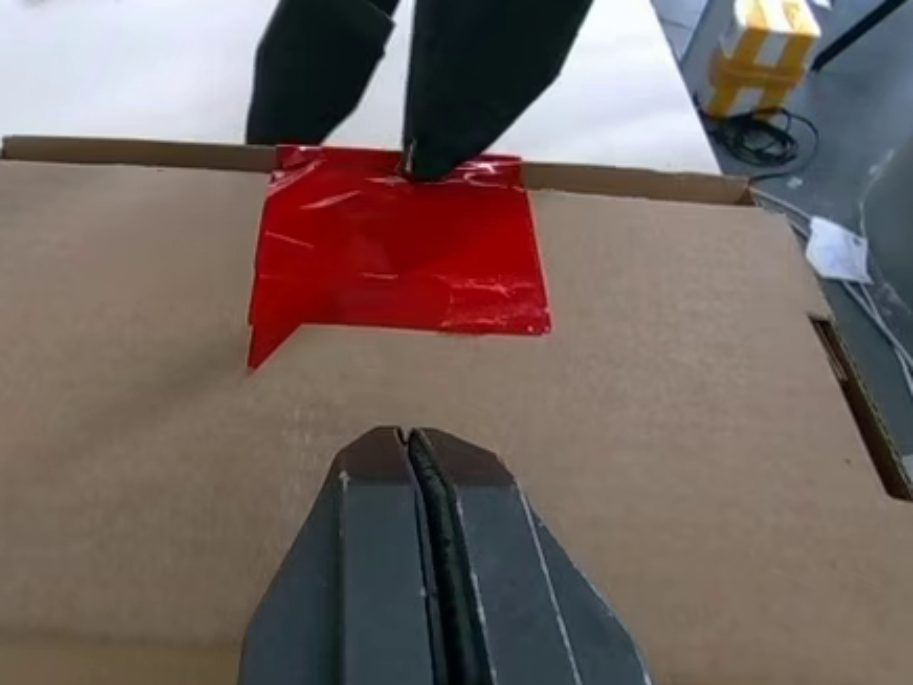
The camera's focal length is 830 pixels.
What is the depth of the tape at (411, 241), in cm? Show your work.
Physical size: about 4.7 cm
Edges: (256, 260), (533, 227)
Size in the image = sqrt((533 - 256)^2 + (260 - 227)^2) = 279 px
Distance from the camera = focal length * physical size / size in the image = 830 * 4.7 / 279 = 14.0 cm
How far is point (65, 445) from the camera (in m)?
0.108
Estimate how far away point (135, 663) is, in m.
0.096
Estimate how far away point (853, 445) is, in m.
0.111
